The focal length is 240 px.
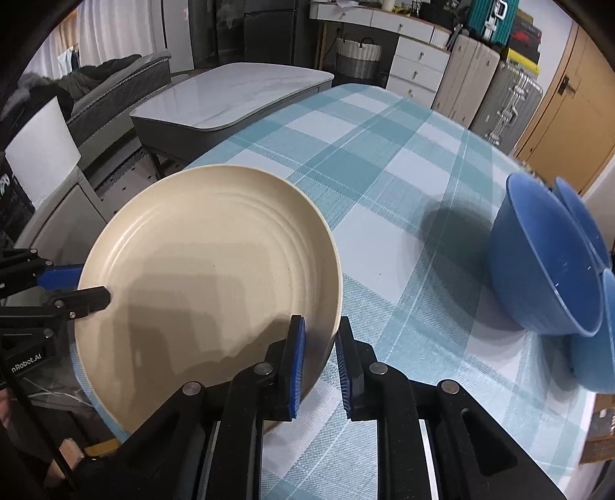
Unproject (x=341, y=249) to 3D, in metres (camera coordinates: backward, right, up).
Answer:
(-0.193, 0.019, 0.015)

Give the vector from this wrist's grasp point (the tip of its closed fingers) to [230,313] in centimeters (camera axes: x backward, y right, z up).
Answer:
(-1.1, -5.6, 0.7)

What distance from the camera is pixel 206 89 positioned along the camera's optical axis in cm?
56.4

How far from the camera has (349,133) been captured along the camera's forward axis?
286 mm

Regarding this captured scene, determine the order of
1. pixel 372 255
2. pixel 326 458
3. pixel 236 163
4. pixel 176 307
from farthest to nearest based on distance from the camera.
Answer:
pixel 236 163 → pixel 372 255 → pixel 176 307 → pixel 326 458

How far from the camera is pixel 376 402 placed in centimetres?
6.6

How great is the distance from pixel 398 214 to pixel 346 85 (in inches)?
15.27

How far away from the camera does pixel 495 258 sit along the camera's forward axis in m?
0.158

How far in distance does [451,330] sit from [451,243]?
91mm

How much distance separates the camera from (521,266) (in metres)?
0.120

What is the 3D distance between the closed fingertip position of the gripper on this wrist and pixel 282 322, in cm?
2.4

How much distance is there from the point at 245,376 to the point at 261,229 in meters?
0.113

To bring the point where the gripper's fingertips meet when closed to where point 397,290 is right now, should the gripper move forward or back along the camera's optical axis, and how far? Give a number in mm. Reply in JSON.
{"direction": "forward", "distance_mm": 51}

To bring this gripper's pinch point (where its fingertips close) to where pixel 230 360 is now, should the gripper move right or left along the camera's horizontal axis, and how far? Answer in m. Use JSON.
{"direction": "left", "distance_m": 0.054}

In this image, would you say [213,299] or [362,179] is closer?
[213,299]

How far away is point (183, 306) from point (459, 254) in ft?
0.803

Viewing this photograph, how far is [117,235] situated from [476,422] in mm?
247

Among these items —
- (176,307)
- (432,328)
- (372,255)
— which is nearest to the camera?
(176,307)

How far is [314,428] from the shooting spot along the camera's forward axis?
0.416 ft

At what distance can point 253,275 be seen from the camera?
0.497ft

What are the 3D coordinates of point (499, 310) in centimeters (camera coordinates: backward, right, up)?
(-18.0, 18.0, -4.3)

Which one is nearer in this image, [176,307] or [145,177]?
[176,307]

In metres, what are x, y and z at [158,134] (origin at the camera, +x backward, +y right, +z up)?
(-0.522, -0.496, 0.411)

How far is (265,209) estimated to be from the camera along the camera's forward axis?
0.545 feet

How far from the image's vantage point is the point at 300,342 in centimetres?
9.5

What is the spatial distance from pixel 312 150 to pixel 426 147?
180 mm

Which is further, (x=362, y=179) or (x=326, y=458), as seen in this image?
(x=362, y=179)
